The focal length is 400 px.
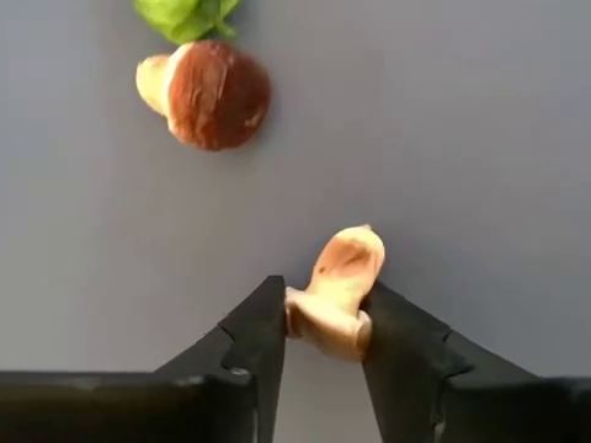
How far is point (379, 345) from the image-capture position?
0.278 feet

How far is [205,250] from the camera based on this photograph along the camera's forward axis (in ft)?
0.396

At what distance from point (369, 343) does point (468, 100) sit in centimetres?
6.8

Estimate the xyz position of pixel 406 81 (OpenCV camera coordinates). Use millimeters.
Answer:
(30, -37, 107)

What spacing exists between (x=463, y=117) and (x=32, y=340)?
0.153 meters

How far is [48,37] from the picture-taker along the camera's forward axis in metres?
0.119

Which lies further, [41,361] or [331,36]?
[41,361]

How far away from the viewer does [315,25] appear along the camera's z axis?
0.109m

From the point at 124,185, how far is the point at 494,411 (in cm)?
11.2

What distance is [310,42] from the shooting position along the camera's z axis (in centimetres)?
10.9

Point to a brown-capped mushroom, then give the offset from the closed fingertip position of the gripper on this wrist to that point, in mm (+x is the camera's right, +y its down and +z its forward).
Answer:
[206,94], offset (-28, -49, -20)

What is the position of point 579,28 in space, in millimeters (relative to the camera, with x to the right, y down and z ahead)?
(71, -48, 100)

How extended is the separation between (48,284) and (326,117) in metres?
0.105

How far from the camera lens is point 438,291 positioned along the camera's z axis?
11.3 centimetres

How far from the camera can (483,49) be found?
0.341 feet

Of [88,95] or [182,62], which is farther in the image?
[88,95]

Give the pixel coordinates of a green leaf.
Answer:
(186,15)

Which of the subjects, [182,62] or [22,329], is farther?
[22,329]

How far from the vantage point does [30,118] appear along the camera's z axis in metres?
0.123
